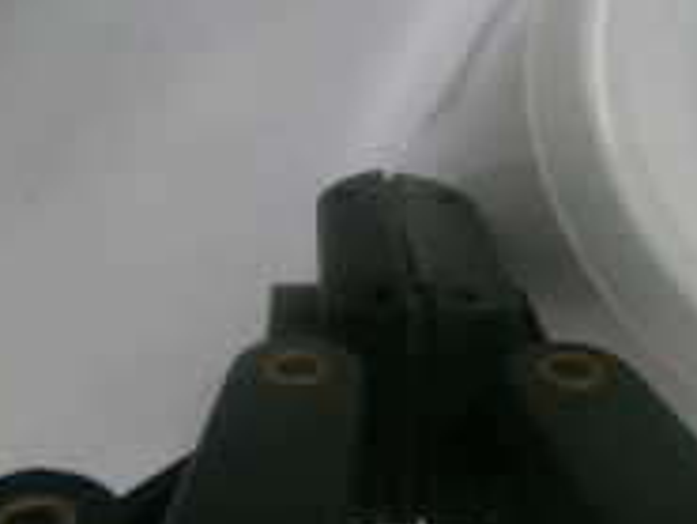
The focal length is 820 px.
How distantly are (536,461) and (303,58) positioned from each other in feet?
0.278

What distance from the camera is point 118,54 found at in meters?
0.125

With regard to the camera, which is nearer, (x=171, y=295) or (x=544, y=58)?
(x=171, y=295)

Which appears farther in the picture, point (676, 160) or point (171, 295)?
point (676, 160)

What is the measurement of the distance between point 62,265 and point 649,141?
0.099 meters

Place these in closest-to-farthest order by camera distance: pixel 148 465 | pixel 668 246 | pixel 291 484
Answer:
pixel 291 484 → pixel 148 465 → pixel 668 246

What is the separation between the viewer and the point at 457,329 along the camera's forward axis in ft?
0.273

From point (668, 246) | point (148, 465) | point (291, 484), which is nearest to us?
point (291, 484)

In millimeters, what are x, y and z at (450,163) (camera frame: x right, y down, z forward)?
(16, -16, 131)

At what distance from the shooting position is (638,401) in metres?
0.073

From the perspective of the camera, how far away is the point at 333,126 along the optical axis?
133mm

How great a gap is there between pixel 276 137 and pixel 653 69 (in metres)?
0.069

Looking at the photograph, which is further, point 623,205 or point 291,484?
point 623,205

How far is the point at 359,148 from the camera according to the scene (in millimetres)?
134

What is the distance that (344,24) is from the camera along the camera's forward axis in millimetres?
137

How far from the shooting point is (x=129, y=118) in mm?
124

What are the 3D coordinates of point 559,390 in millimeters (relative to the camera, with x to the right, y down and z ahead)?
(19, 12, 75)

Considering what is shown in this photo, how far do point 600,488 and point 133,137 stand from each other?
0.088 metres

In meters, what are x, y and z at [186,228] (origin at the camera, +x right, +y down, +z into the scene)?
(-0.024, -0.005, 0.123)

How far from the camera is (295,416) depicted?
0.071 meters

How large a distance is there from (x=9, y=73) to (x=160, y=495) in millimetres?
78

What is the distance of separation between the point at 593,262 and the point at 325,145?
0.048 metres

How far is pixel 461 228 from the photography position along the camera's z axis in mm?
100
